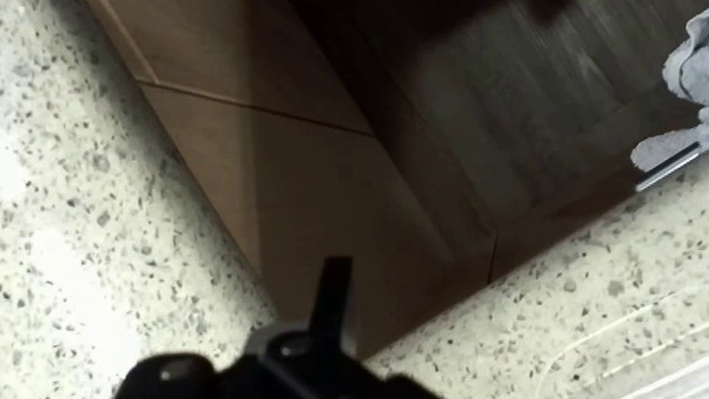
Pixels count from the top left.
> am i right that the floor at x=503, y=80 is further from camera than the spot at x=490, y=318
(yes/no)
Yes
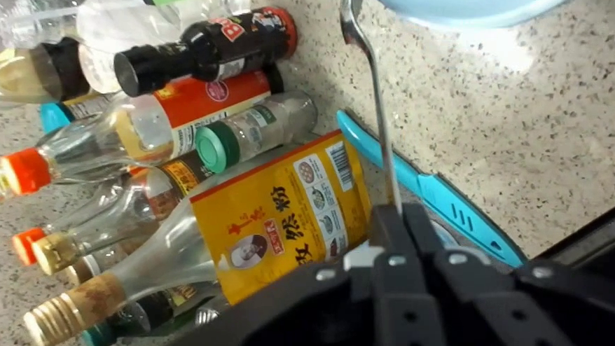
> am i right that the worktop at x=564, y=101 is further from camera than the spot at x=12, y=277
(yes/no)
No
